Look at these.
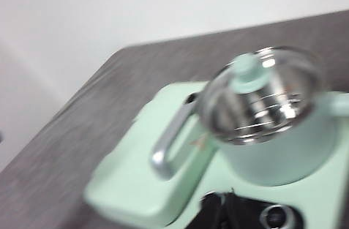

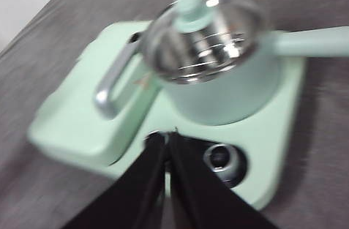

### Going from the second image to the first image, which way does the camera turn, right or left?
Left

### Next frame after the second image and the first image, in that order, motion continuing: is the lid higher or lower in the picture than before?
Lower

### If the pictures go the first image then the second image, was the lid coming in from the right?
Yes

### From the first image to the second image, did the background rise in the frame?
Yes

